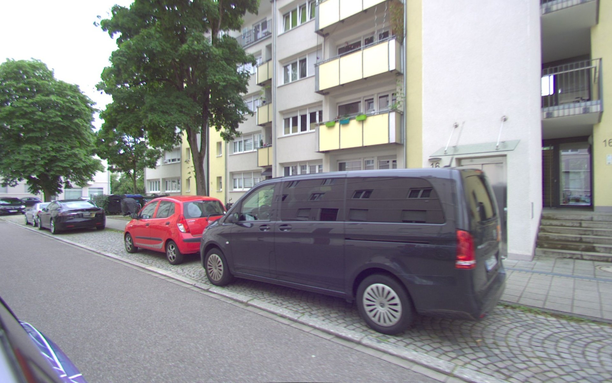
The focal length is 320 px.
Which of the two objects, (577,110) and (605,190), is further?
(605,190)

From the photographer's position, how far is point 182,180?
29.5 meters

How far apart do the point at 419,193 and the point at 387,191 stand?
0.33 m

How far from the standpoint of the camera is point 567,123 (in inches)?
366

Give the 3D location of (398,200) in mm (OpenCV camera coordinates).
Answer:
(1081, 111, 3529)

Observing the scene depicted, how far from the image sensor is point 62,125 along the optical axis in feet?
117

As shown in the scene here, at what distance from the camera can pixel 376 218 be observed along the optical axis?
3579mm

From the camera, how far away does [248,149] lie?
2384 centimetres

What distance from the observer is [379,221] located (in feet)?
11.7

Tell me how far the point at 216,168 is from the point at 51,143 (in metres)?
23.8

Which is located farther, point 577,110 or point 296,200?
point 577,110

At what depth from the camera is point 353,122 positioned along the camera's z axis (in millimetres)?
13367

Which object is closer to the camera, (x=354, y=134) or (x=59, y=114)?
(x=354, y=134)

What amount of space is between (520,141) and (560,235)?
232 inches

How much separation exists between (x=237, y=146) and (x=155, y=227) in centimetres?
1737

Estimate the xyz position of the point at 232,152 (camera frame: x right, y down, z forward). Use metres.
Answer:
(-5.38, -2.91, 24.89)

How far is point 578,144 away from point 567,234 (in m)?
4.58

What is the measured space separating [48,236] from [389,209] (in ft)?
49.3

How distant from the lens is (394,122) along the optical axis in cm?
1223

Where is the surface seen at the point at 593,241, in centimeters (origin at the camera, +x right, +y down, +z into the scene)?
(634, 108, 689)

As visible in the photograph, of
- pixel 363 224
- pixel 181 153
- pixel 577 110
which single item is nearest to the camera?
pixel 363 224

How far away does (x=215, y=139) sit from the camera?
26.0 metres

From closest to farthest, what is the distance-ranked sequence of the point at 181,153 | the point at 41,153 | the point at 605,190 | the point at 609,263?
the point at 609,263
the point at 605,190
the point at 181,153
the point at 41,153
